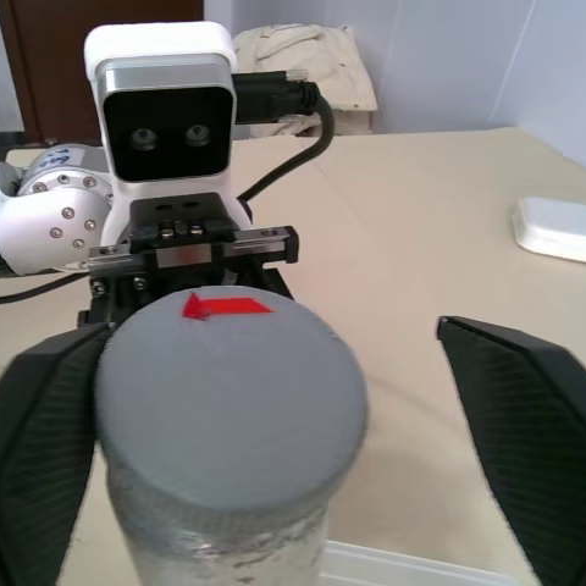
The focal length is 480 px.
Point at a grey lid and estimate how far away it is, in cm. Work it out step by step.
Pixel: (233, 379)
Edge pixels: (97, 400), (365, 400)
Size in the image = 365 - 97 = 268 px
Actual size: about 4.7 cm
Depth = focal length * actual size / size in the image = 480 * 4.7 / 268 = 8.4 cm
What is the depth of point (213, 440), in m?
0.077
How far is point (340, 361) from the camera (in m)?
0.093
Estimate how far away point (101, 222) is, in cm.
24.7
